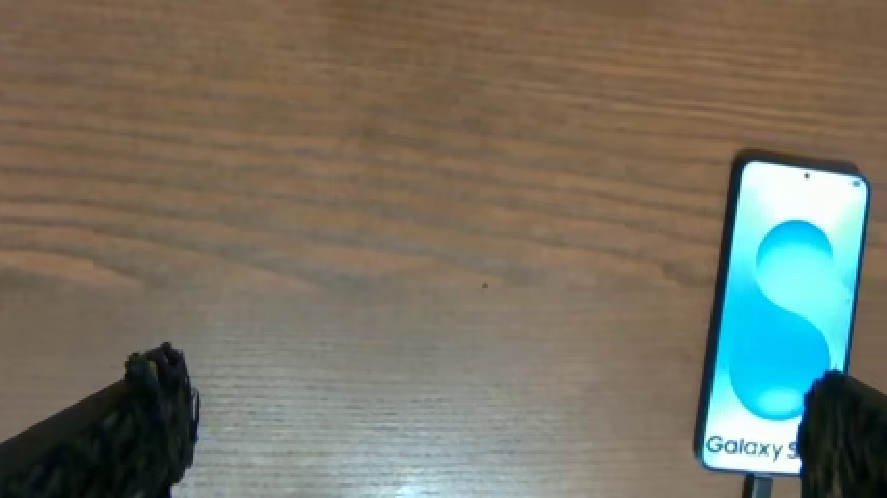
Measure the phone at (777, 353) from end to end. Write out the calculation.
Physical span ≈ 16.1 cm
Edge pixels: (761, 474), (804, 159)
Span in the image = sqrt((804 - 761)^2 + (474 - 159)^2) = 318 px
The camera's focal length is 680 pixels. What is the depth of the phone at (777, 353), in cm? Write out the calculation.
Depth = focal length * physical span / span in the image = 680 * 16.1 / 318 = 34.4 cm
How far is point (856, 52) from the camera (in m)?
0.359
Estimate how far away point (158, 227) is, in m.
0.296
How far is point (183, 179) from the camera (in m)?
0.298
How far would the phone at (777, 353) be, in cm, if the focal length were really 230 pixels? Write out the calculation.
Depth = focal length * physical span / span in the image = 230 * 16.1 / 318 = 11.6 cm
